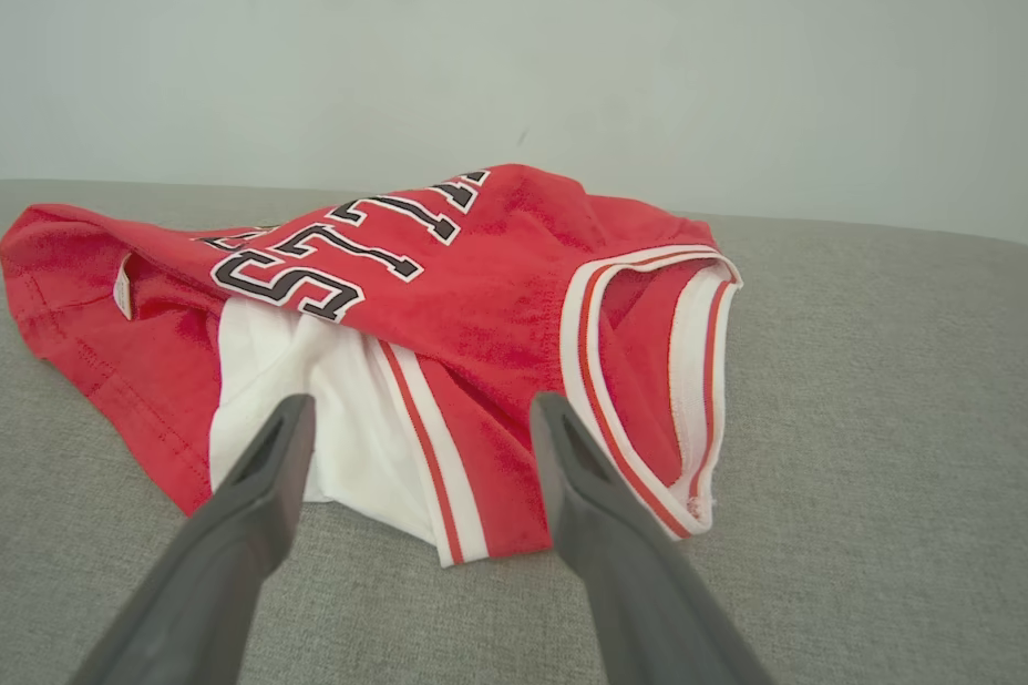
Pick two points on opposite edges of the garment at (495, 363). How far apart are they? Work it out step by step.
Real size ≈ 27.3 cm
Opposite edges: (90, 398), (722, 344)
Apparent size = √((722 − 90)² + (398 − 344)²) = 634 px
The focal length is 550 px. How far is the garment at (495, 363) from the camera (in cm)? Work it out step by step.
Distance = focal length × real size / apparent size = 550 × 27.3 / 634 = 23.7 cm
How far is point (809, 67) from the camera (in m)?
0.441
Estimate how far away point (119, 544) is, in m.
0.196
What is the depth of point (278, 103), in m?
0.565
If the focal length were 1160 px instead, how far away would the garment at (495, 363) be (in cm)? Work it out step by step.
Distance = focal length × real size / apparent size = 1160 × 27.3 / 634 = 49.9 cm
